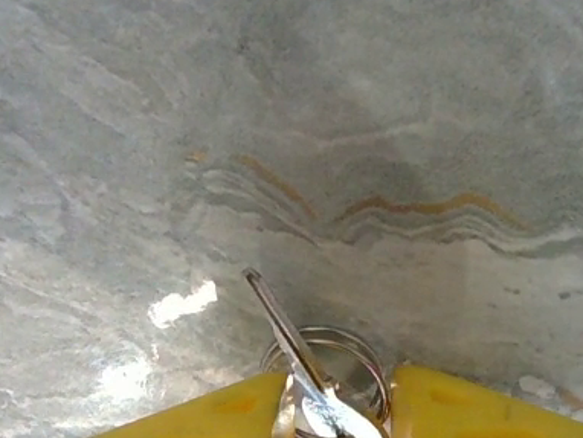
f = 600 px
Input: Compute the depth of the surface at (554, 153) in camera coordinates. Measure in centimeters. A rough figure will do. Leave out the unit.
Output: 8
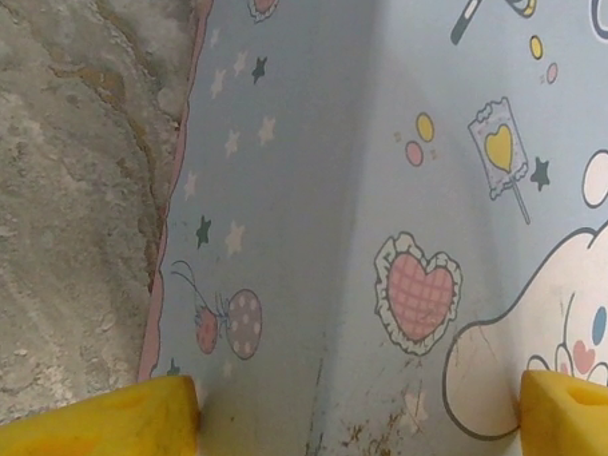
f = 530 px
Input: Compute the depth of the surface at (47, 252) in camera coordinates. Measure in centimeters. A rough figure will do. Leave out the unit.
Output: 12
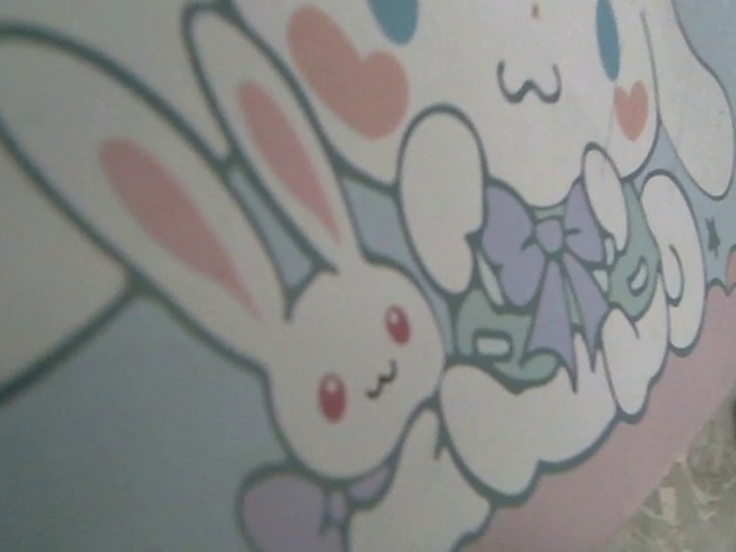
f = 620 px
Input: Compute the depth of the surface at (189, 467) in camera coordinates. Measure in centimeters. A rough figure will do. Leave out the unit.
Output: 3
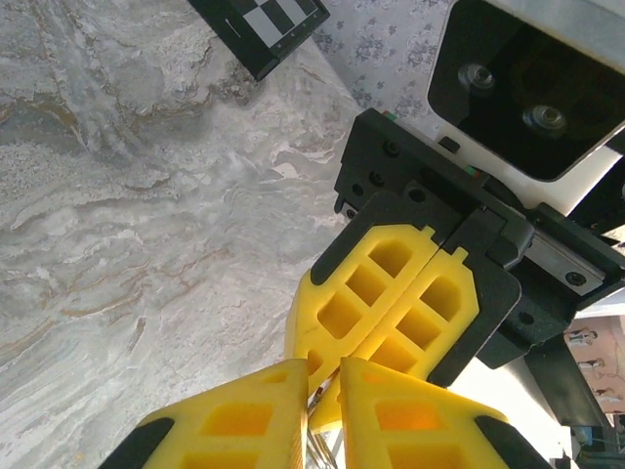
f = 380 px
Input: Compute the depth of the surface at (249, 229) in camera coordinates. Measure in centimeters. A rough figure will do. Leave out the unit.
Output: 37
